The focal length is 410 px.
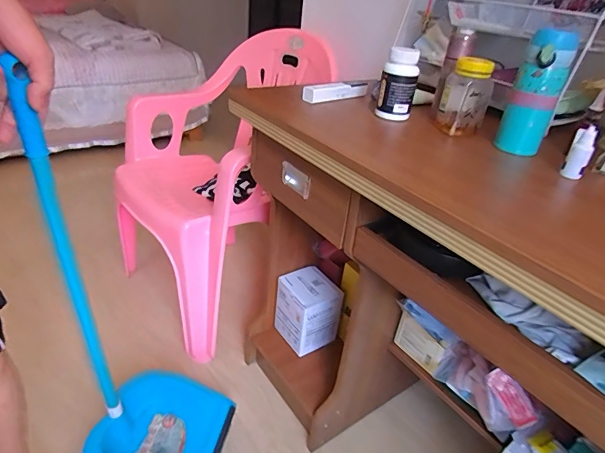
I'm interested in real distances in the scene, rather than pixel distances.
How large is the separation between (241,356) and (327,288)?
34.3 centimetres

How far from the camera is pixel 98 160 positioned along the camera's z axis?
83.39 inches

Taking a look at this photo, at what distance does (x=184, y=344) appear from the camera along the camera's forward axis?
1.149 metres

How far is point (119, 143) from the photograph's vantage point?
2.192m

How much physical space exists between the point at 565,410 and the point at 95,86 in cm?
227.9

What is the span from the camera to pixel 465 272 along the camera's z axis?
562 millimetres

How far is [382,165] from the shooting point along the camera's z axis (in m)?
0.552

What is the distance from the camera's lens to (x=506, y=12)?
0.792 metres

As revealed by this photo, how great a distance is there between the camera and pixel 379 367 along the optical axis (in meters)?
0.946

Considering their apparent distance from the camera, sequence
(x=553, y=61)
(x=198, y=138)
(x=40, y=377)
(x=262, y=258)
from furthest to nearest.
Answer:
(x=198, y=138), (x=262, y=258), (x=40, y=377), (x=553, y=61)

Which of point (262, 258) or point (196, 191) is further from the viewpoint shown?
point (262, 258)

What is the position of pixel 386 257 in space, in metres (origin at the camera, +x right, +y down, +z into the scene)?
(0.122, 0.045, 0.600)

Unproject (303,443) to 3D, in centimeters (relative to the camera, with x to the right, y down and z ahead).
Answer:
(0.3, 51.0, 96.8)

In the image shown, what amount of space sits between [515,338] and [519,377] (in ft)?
0.156

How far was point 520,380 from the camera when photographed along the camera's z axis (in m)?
0.465

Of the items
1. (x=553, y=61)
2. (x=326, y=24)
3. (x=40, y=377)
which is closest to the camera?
(x=553, y=61)

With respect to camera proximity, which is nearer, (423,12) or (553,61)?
(553,61)

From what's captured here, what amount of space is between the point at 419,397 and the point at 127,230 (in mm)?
1033

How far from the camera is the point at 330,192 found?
0.654m

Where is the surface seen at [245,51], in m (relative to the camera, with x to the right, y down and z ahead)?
(-0.181, -0.556, 1.310)

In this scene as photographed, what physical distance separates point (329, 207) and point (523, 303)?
1.005 ft

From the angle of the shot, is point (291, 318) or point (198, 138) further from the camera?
point (198, 138)

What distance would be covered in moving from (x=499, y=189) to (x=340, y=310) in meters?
0.617
